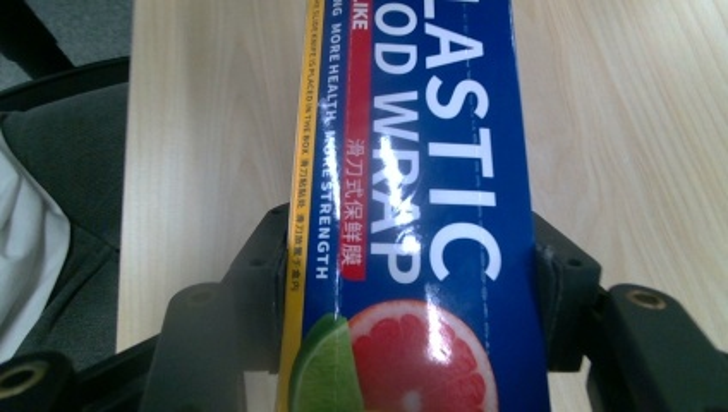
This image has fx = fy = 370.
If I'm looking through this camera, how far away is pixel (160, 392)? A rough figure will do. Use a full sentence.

The distance between the lens and pixel (160, 392) is 0.05 meters.

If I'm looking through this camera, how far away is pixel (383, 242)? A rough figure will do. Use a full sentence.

The distance between the lens and pixel (383, 242) is 0.07 meters.

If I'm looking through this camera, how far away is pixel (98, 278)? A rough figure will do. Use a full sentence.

The distance between the lens and pixel (98, 278) is 0.29 meters.

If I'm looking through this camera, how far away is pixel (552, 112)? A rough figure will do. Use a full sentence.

The distance between the lens and pixel (552, 112) is 0.21 meters.

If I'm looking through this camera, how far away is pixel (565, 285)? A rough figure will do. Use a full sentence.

The distance between the lens and pixel (565, 285) is 0.06 meters.

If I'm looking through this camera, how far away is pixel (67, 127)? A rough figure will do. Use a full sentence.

The distance between the lens and pixel (67, 127) is 0.33 meters.

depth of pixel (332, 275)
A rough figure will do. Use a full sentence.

Pixel (332, 275) has a depth from the camera of 0.06 meters.

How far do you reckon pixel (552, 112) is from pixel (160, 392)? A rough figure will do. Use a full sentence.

The 3D distance between pixel (552, 112) and pixel (160, 392) comes to 0.23 meters.

